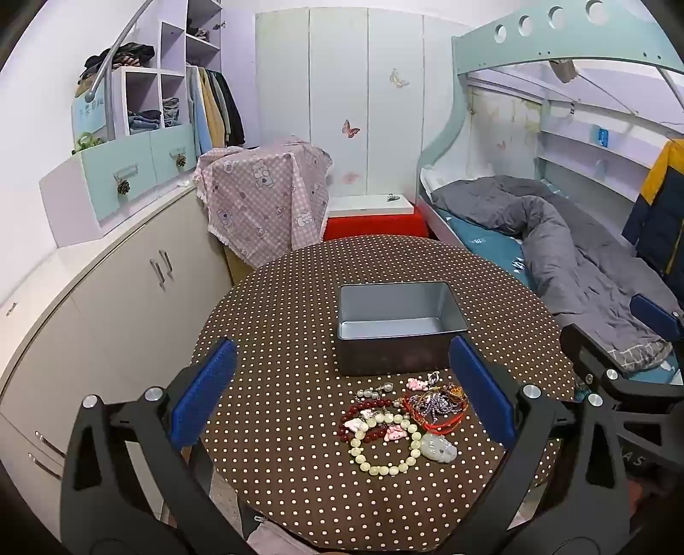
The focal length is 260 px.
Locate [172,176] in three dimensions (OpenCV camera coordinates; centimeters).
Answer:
(-74.5, -38.3, 93.0)

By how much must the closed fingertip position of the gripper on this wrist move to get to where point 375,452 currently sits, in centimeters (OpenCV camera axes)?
(3.2, 14.9, 7.8)

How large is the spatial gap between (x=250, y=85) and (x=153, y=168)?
3.133 feet

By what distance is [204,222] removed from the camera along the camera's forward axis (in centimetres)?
109.6

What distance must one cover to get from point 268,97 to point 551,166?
2268 mm

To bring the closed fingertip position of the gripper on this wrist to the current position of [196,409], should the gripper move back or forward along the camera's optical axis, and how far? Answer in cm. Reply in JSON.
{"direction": "back", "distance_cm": 6.5}

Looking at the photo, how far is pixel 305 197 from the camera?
1.098m

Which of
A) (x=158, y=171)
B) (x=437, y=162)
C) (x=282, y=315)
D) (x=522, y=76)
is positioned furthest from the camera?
(x=437, y=162)

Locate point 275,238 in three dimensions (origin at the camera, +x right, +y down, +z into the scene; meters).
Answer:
(-0.312, -0.123, 1.199)

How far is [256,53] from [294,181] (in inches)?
44.46

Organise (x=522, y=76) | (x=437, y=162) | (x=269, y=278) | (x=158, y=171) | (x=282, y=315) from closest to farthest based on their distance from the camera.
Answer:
(x=282, y=315)
(x=269, y=278)
(x=158, y=171)
(x=522, y=76)
(x=437, y=162)

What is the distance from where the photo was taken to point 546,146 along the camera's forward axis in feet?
5.064

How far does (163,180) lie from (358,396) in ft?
3.591

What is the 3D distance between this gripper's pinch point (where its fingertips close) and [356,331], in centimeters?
22.6

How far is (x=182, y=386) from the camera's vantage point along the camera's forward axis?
0.067 metres

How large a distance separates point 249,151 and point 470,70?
142.9 cm

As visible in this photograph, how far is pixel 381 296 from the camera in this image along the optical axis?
13.42 inches

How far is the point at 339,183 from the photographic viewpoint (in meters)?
1.823

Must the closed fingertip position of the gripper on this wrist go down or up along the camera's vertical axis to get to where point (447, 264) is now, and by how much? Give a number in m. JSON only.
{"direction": "up", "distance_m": 0.035}

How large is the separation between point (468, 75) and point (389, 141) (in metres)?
0.809

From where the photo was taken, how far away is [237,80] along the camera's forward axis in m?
1.295

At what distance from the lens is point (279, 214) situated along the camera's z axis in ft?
3.774

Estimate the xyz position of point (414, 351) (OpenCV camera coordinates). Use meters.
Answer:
(0.076, 0.094, 0.266)

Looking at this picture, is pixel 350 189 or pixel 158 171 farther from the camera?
pixel 350 189

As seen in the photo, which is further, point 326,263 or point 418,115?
point 418,115

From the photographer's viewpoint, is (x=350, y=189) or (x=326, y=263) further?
(x=350, y=189)

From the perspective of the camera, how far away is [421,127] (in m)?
1.619
